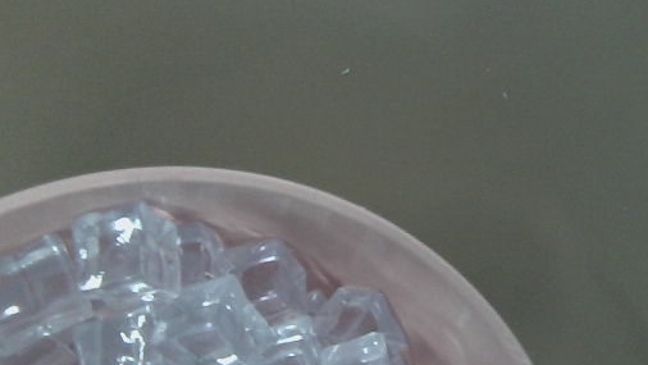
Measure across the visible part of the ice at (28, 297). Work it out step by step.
Actual span ≈ 2.4 cm
Edges: (10, 255), (45, 335)
Span in pixels = √((45 − 10)² + (335 − 255)²) = 87 px
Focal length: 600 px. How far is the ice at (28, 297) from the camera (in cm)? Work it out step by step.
Distance = focal length × actual span / span in pixels = 600 × 2.4 / 87 = 16.6 cm
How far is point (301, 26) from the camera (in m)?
0.249
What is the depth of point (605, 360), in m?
0.257
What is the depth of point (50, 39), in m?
0.232
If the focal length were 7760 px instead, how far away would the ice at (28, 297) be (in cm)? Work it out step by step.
Distance = focal length × actual span / span in pixels = 7760 × 2.4 / 87 = 214.1 cm
